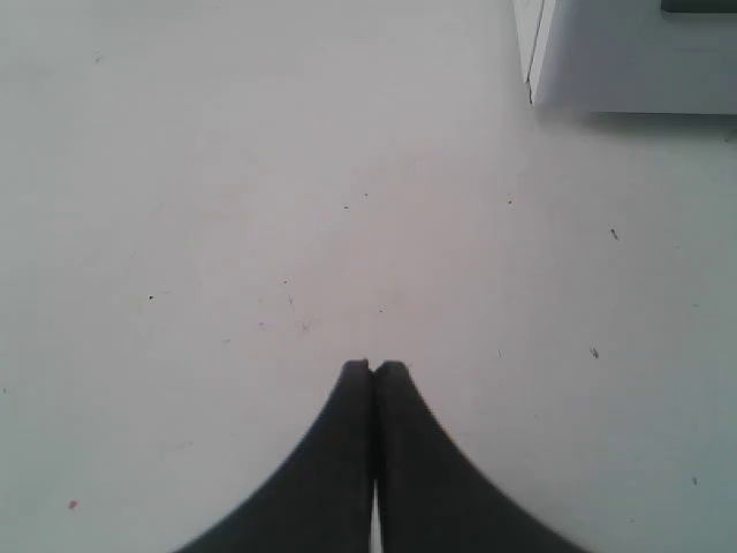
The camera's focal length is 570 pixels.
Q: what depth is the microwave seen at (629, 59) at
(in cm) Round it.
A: 31cm.
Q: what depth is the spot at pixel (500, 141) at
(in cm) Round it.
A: 36cm.
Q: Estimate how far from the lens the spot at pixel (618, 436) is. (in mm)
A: 227mm.
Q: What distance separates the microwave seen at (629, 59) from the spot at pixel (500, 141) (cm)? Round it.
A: 8cm.
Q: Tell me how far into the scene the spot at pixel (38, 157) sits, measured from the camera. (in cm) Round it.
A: 36cm.
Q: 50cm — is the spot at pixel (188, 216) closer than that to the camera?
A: Yep.
